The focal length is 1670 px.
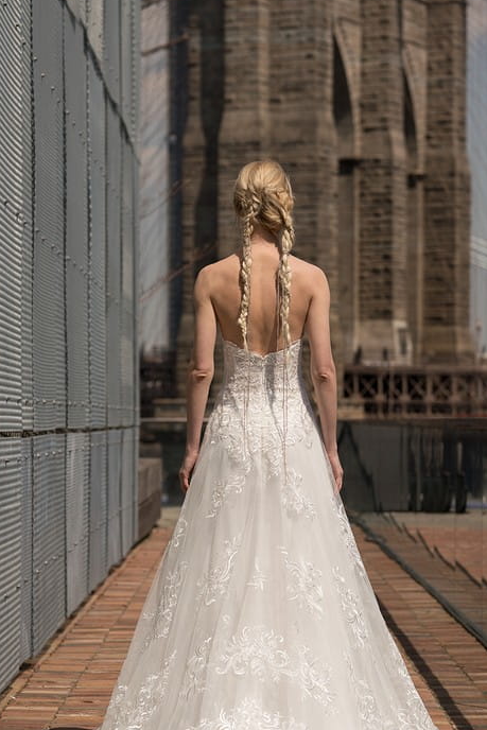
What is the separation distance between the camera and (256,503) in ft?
17.0

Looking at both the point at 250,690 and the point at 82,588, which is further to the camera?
the point at 82,588

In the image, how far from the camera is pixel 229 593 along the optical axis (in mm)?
5024

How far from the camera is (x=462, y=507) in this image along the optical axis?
9247 mm

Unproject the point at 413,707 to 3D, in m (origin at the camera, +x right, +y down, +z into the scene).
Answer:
(0.53, 1.08, 5.22)

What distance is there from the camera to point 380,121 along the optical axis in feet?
170

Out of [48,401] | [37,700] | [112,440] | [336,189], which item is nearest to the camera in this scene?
[37,700]

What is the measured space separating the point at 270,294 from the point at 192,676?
120 centimetres

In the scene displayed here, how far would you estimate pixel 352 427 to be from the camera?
17375 mm

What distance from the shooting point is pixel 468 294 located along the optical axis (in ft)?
189

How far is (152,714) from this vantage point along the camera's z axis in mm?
4979

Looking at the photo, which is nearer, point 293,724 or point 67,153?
point 293,724

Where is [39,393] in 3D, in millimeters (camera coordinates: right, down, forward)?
(-969, 134, 7937)

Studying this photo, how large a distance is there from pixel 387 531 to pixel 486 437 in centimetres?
571

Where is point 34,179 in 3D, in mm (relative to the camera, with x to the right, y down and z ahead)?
(-970, -859, 7758)

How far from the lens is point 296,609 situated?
5.01 meters

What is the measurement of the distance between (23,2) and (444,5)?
52.1m

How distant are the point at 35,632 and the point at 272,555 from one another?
2812 mm

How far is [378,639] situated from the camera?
524cm

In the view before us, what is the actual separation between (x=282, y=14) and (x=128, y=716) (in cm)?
4426

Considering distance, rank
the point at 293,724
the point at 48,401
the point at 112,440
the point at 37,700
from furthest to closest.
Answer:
the point at 112,440, the point at 48,401, the point at 37,700, the point at 293,724

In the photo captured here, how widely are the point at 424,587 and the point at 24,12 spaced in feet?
16.8
